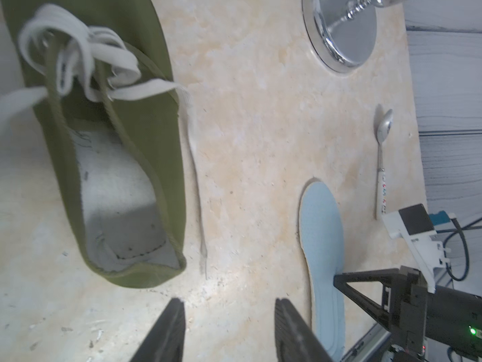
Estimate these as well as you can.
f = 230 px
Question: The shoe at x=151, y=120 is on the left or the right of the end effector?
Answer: I'm going with left.

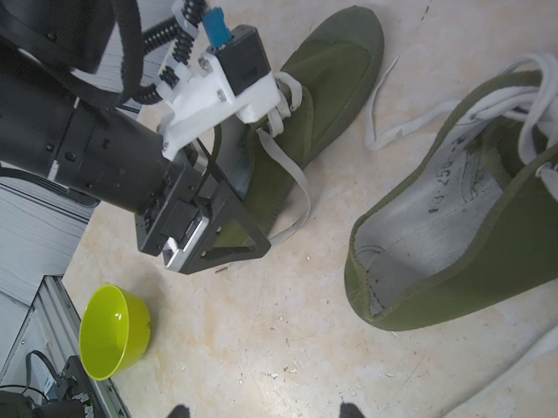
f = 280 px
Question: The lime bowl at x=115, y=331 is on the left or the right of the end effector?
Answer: I'm going with left.

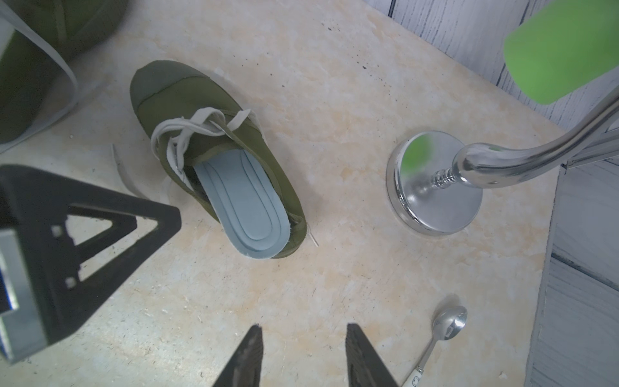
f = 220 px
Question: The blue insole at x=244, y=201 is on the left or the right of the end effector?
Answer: I'm going with left.

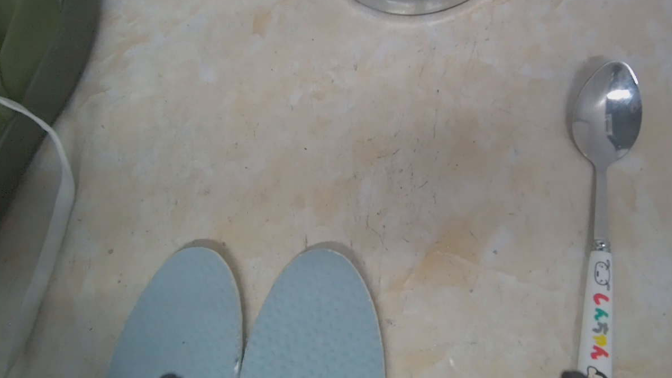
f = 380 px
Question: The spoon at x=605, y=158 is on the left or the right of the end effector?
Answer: I'm going with right.

